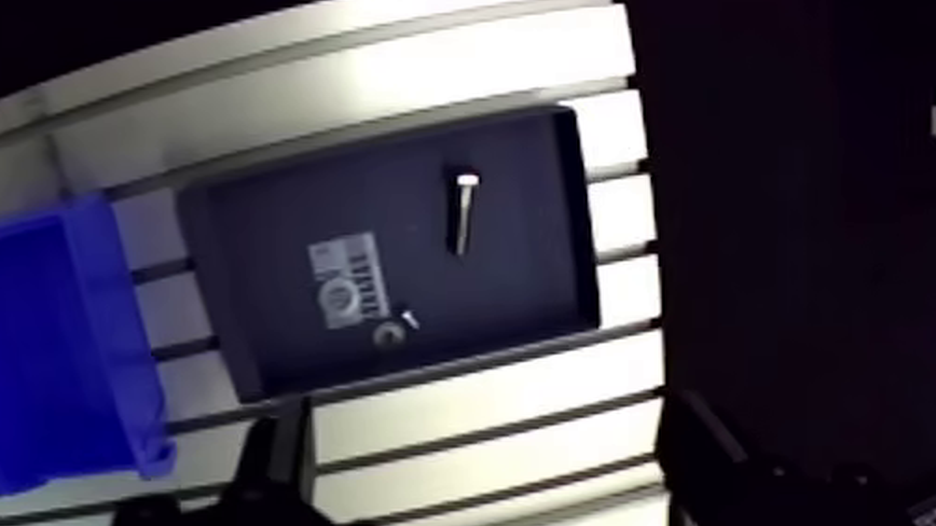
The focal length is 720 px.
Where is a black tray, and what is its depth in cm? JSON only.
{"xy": [528, 286], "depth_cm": 40.2}
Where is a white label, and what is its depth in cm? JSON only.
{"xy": [347, 267], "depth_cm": 39.4}
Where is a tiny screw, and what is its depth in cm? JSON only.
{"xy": [407, 318], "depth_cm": 40.2}
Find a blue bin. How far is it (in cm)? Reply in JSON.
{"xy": [34, 368], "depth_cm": 41.5}
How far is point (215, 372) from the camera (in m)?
0.42
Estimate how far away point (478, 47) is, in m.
0.36
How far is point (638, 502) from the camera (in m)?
0.47
